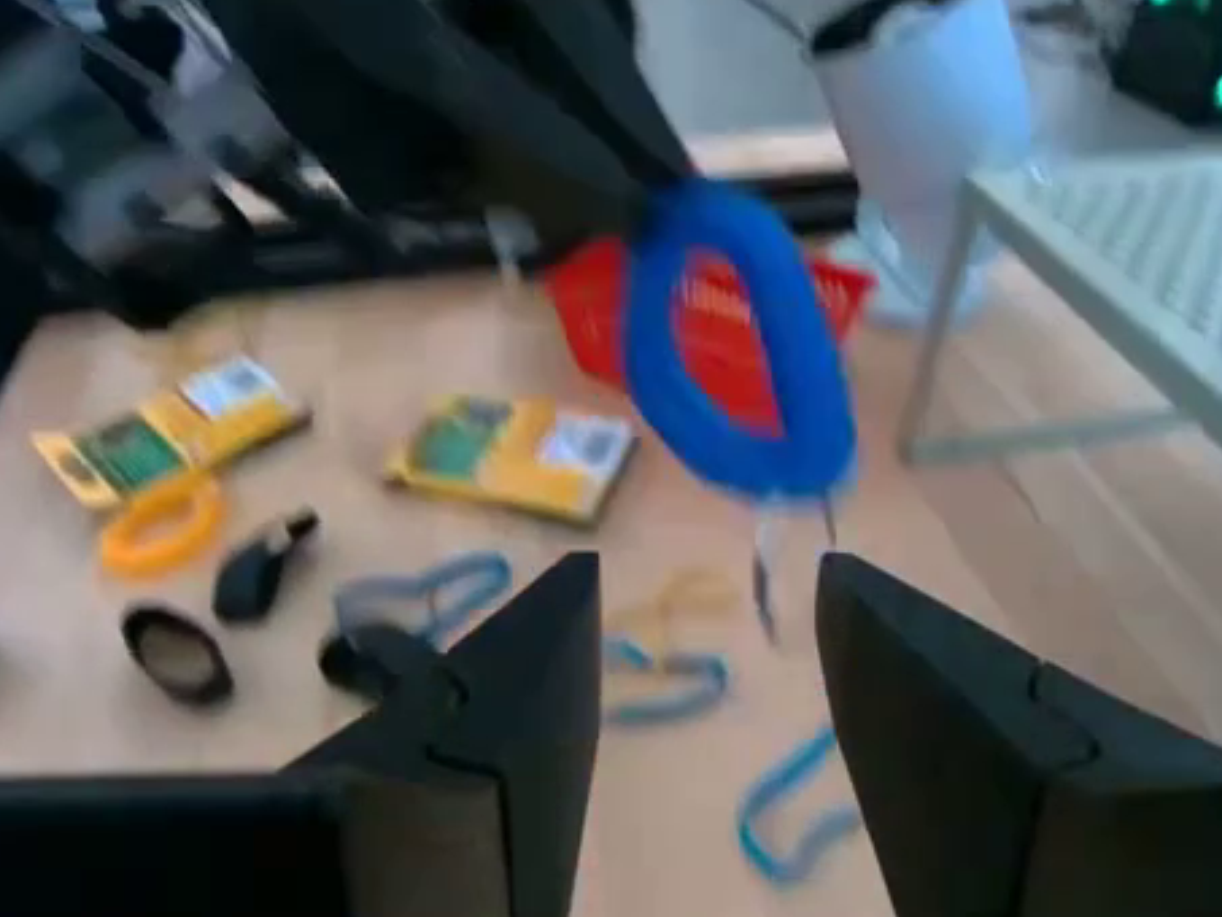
<question>Planning a pinch grasp: is the small blue plastic strip at [710, 219] narrower than the 8.9 centimetres finger gap?</question>
<answer>Yes</answer>
<question>i need the depth for the small blue plastic strip at [710, 219]
Reply in plain English.</question>
<answer>Around 14.3 centimetres.</answer>
